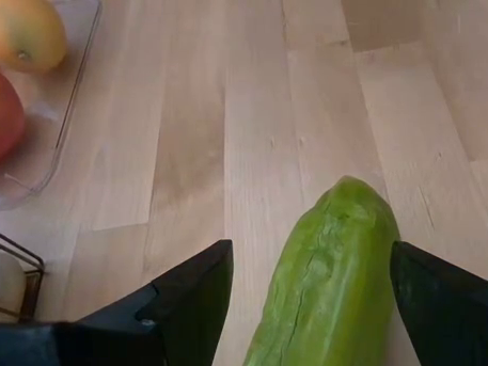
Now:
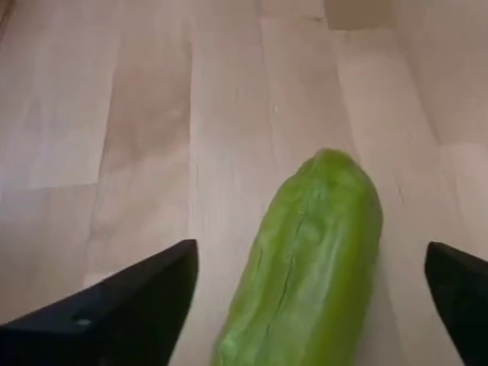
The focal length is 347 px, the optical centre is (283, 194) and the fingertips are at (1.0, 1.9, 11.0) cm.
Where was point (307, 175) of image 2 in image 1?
[321, 210]
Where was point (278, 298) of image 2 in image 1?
[290, 330]
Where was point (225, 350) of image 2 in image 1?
out of view
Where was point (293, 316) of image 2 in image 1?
[302, 348]
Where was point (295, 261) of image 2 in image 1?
[305, 295]
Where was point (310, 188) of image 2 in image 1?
[322, 223]
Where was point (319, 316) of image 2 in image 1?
[327, 348]
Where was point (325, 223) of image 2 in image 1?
[334, 258]
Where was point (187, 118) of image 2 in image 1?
[221, 157]
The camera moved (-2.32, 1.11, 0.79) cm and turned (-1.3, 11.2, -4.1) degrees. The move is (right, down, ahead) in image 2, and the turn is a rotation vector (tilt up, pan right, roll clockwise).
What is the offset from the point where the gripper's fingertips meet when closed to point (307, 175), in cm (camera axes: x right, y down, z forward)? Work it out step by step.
Match in image 1: (321, 210)
Lens distortion: small
Without the rotation = (321, 210) rotated by (1.3, -11.2, 4.1) degrees = (252, 202)
Shift in x = 252 - 307 = -55 px
Pixels from centre = 252 - 283 = -31 px
Depth = (focal length × move right - pixels from centre × move ahead) / shift = (347 × (-2.32) - (-31) × 0.79) / (-55) = (-805.04 - (-24.49)) / (-55) = -780.55 / (-55) = 14.2 cm
Right of the camera = (x - centre x) × depth / focal length = (307 - 283) × 14.2 / 347 = 1.0 cm
Down from the camera = (y - centre y) × depth / focal length = (175 - 194) × 14.2 / 347 = -0.8 cm
From the fingertips = (right, down, depth) - fingertips = (1.0, -0.8, 14.2) - (1.0, 1.9, 11.0) = (0.0, -2.7, 3.2) cm
Between the fingers? no
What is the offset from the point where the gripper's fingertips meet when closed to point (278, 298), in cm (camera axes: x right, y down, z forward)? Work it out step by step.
Match in image 1: (290, 330)
Lens distortion: small
Without the rotation = (290, 330) rotated by (1.3, -11.2, 4.1) degrees = (212, 321)
Shift in x = 212 - 278 = -66 px
Pixels from centre = 212 - 283 = -71 px
Depth = (focal length × move right - pixels from centre × move ahead) / shift = (347 × (-2.32) - (-71) × 0.79) / (-66) = (-805.04 - (-56.09)) / (-66) = -748.95 / (-66) = 11.3 cm
Right of the camera = (x - centre x) × depth / focal length = (278 - 283) × 11.3 / 347 = -0.2 cm
Down from the camera = (y - centre y) × depth / focal length = (298 - 194) × 11.3 / 347 = 3.4 cm
From the fingertips = (right, down, depth) - fingertips = (-0.2, 3.4, 11.3) - (1.0, 1.9, 11.0) = (-1.2, 1.5, 0.3) cm
Between the fingers? maybe
